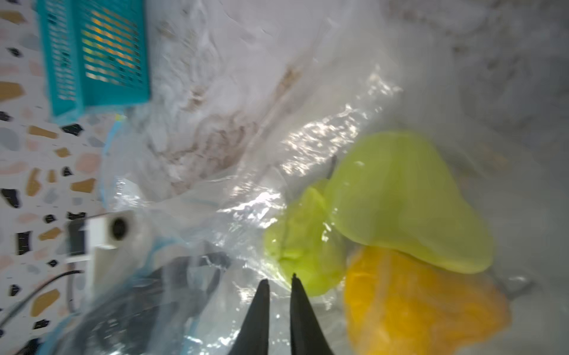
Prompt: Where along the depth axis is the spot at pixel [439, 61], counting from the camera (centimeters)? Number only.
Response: 13.2

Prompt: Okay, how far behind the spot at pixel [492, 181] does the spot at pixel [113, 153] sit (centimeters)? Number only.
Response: 41.2

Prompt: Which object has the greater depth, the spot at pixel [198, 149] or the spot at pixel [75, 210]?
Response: spot at pixel [75, 210]

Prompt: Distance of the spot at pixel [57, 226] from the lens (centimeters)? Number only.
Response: 54.2

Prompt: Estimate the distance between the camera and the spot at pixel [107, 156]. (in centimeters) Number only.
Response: 61.8

